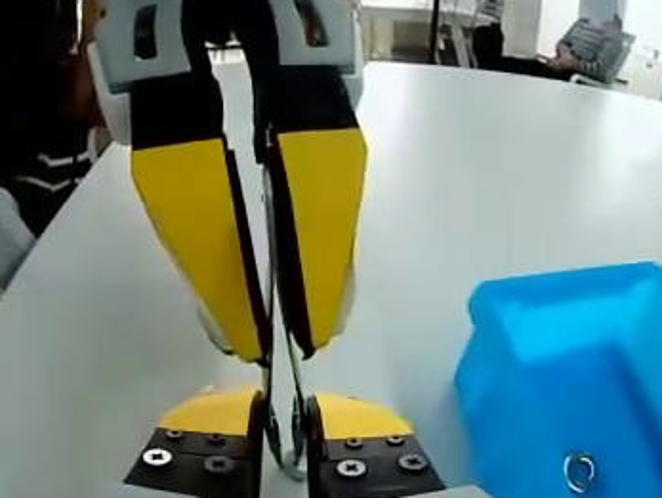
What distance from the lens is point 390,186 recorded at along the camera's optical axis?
306 mm

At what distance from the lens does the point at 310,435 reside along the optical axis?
0.311 feet

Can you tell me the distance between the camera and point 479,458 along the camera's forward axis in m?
0.137

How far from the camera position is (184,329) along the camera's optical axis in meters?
0.188

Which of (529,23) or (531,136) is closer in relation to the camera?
(531,136)

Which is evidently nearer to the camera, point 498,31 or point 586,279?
point 586,279

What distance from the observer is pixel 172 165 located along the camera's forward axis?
7.9 cm

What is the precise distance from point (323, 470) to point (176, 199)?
64 millimetres

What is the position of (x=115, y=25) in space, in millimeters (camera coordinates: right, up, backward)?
(-59, 62, -88)

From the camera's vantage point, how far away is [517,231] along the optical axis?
266 mm

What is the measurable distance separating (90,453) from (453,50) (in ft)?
8.101

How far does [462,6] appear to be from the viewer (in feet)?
5.707

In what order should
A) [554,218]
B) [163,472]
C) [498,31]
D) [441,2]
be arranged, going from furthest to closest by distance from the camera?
[498,31] → [441,2] → [554,218] → [163,472]

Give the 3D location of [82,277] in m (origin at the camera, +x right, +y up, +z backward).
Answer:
(-0.146, -0.020, -0.207)

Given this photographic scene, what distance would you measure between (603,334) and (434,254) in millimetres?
115

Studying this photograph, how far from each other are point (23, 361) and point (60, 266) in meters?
0.077

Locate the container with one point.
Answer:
(630, 453)

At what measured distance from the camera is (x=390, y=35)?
256.1 cm
